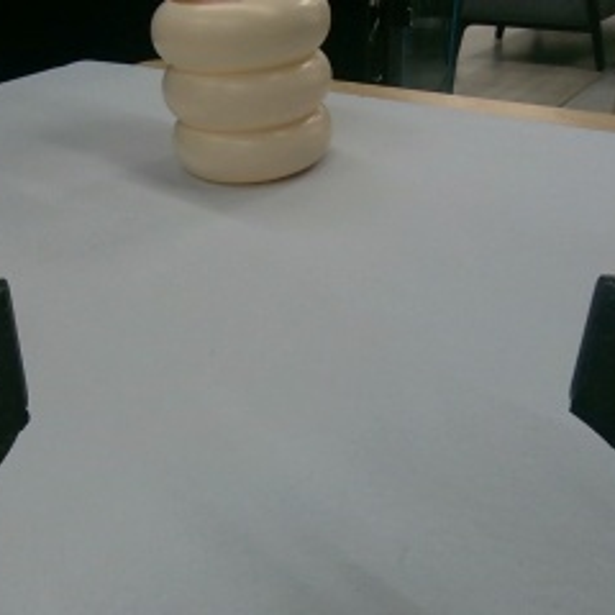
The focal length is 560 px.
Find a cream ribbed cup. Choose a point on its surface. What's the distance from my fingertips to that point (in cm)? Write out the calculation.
Where the fingertips would meet: at (301, 339), depth ≈ 11.2 cm
Cream ribbed cup: at (239, 88), depth ≈ 30.2 cm
Ahead = object depth - fingertip depth = 30.2 - 11.2 = 19.0 cm
Right of the fingertips ≈ -1.9 cm
Down from the fingertips ≈ -12.6 cm
Distance = √(ahead² + right² + down²) = √(19.0² + (-1.9)² + (-12.6)²) = 22.9 cm
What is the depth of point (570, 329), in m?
0.207
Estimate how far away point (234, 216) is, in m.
0.309
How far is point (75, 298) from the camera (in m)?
0.256
